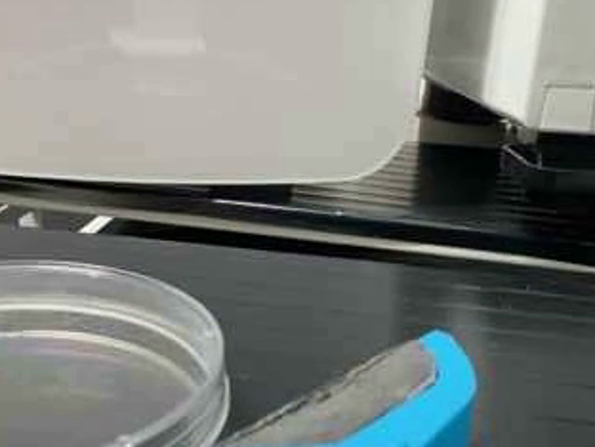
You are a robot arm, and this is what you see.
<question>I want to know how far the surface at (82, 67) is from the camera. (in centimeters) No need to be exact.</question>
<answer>34 centimetres</answer>
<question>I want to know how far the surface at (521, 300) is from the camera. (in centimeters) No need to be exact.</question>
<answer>26 centimetres</answer>
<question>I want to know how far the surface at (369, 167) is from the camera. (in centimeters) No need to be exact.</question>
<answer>36 centimetres</answer>
